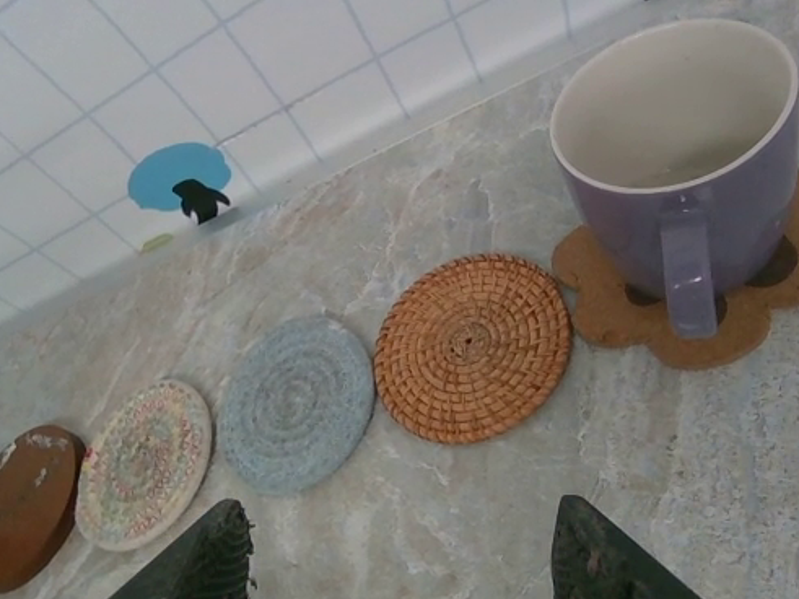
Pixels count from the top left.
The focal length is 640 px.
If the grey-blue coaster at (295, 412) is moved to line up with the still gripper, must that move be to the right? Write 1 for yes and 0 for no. 1
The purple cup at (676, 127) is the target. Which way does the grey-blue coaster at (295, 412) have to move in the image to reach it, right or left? Right.
